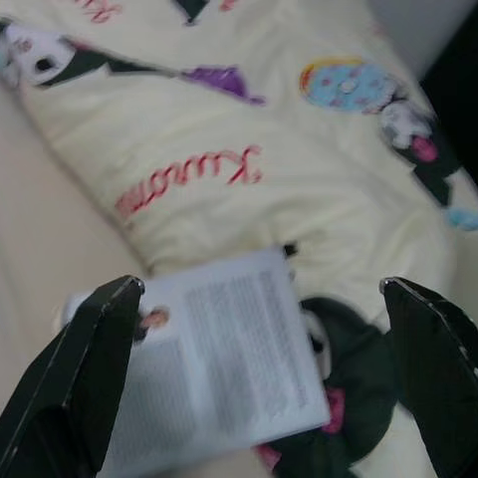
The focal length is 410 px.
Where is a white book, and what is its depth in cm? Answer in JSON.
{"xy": [221, 378], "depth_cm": 32.0}
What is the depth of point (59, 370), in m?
0.07
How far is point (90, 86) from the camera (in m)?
0.40
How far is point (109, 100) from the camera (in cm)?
39.0
